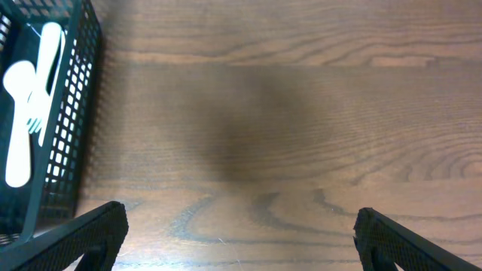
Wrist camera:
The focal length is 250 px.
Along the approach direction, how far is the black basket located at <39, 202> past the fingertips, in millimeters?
The approach depth from the fingertips to the black basket located at <39, 202> is about 76 millimeters.
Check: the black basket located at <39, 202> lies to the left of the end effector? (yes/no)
Yes
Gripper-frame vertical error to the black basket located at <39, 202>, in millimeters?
For the arm to point straight at the black basket located at <39, 202>, its up/down shift in the gripper frame is 54 millimeters down.
